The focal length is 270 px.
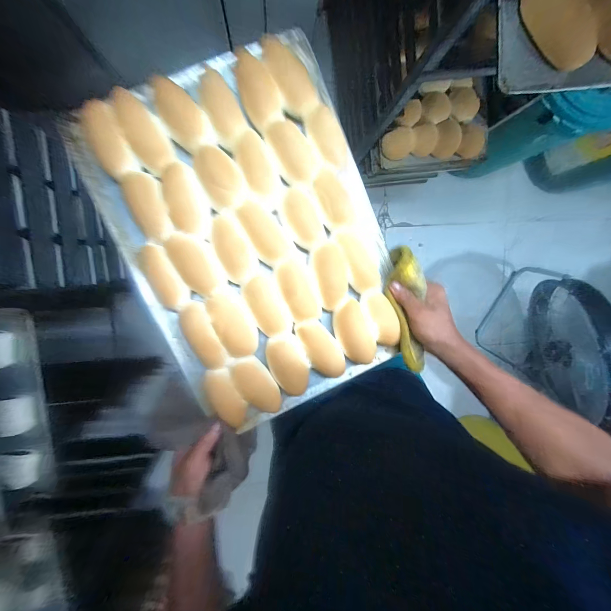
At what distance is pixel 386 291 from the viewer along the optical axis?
395mm

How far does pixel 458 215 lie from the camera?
1247 millimetres

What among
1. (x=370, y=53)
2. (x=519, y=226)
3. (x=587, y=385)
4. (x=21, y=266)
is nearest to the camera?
(x=21, y=266)

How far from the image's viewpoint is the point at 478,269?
1296mm

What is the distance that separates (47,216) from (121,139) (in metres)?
0.59

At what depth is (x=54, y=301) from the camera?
70.9 centimetres

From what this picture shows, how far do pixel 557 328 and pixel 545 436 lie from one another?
39.66 inches

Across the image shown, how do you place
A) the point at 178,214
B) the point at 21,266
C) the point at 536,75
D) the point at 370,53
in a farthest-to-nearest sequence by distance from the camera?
the point at 370,53, the point at 21,266, the point at 536,75, the point at 178,214

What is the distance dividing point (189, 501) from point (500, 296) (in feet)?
4.74

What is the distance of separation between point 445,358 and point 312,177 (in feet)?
0.98

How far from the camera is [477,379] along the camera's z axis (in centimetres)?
34.5

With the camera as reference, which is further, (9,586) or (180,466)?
(9,586)

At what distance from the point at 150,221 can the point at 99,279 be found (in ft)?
2.37

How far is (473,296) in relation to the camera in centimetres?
130.8

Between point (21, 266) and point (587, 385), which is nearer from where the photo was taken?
point (21, 266)

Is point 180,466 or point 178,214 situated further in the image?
point 180,466

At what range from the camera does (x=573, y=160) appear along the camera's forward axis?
101.9 centimetres

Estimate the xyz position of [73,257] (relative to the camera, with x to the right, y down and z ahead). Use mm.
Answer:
(-668, -138, 778)

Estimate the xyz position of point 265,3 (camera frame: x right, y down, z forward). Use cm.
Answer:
(-9.6, -71.3, 63.9)

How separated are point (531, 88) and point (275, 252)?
18.22 inches

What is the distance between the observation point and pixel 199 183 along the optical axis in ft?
1.09

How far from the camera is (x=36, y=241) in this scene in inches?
25.68

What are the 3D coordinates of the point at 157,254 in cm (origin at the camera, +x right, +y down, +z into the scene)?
(-17.2, -5.9, 31.5)
